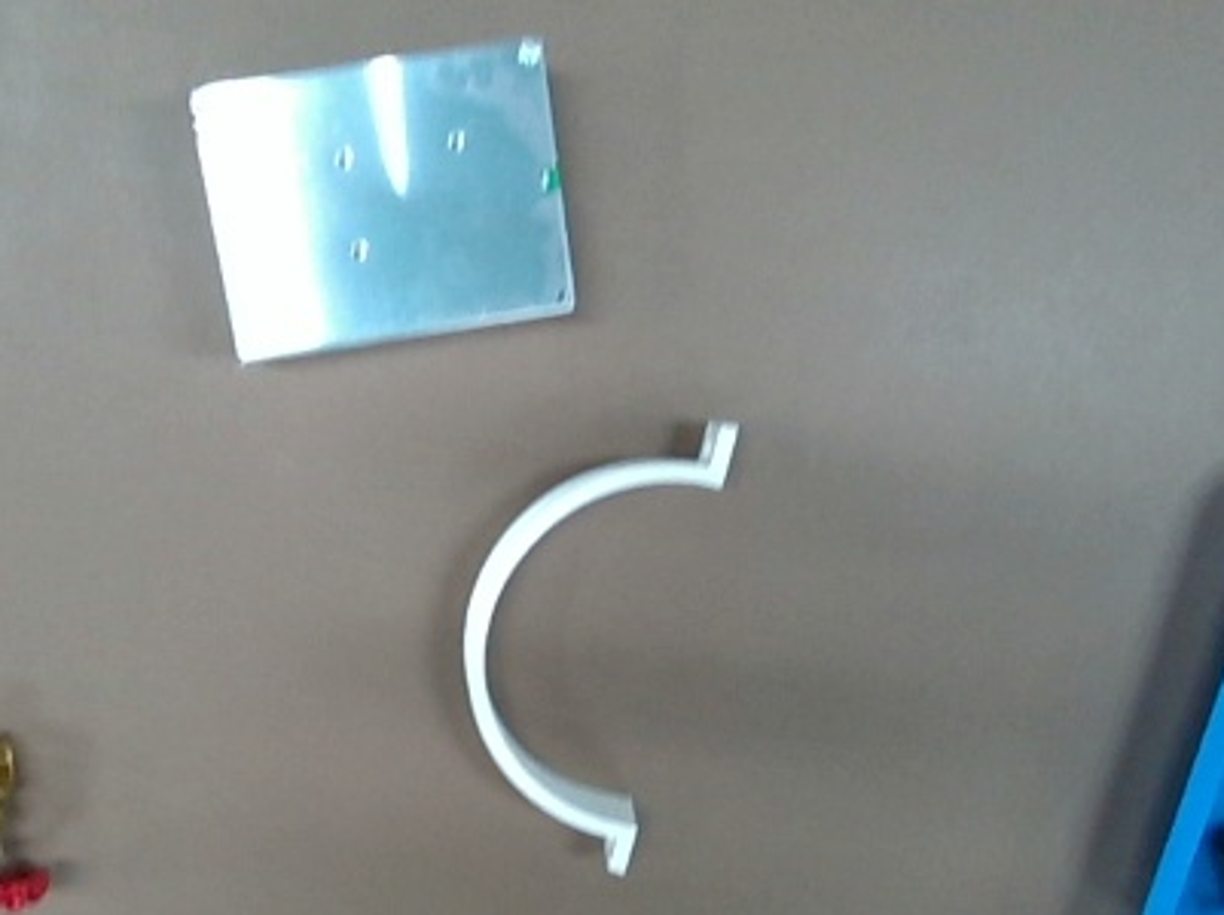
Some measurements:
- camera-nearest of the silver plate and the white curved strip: The silver plate.
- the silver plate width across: 129 mm.
